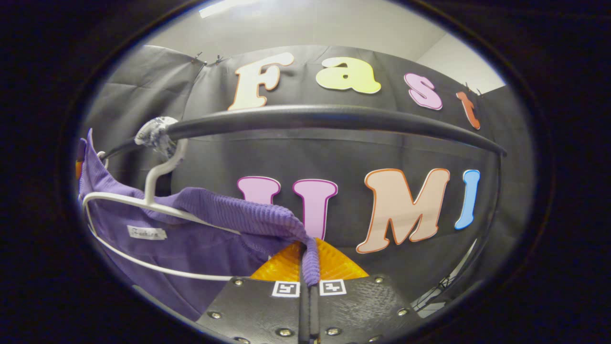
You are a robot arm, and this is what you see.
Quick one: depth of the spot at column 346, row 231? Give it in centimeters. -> About 41.4cm from the camera.
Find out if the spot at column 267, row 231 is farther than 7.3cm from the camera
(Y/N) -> Y
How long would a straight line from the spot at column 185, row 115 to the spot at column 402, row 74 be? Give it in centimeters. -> I get 97.2cm.
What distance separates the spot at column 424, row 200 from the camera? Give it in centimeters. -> About 37.4cm.
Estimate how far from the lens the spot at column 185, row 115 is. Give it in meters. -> Around 0.470m.
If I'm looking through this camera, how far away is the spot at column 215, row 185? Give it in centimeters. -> 45.2cm, roughly.
